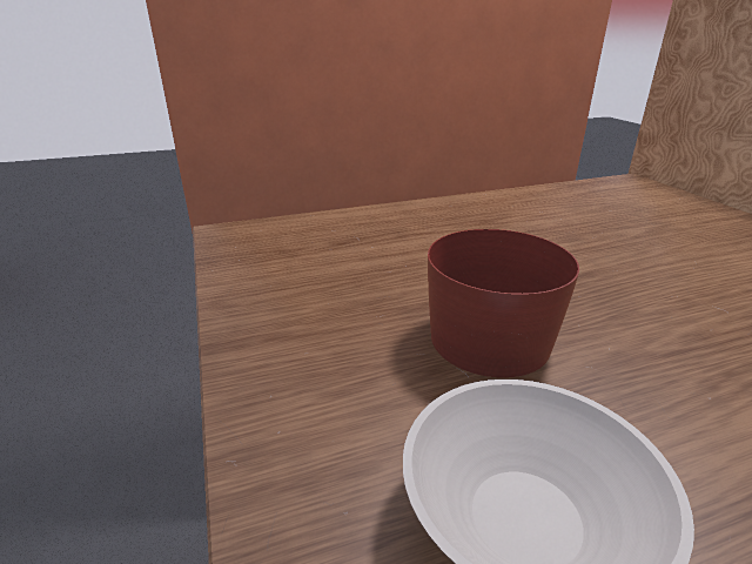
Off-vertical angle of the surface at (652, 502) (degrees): 39
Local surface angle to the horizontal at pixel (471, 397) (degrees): 58
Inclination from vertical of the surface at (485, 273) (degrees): 6
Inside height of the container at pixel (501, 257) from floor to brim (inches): 2.8
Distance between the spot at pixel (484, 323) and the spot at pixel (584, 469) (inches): 4.4
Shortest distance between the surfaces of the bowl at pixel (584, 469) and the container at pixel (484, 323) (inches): 1.9
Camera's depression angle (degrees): 29
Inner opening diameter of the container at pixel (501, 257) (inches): 4.4
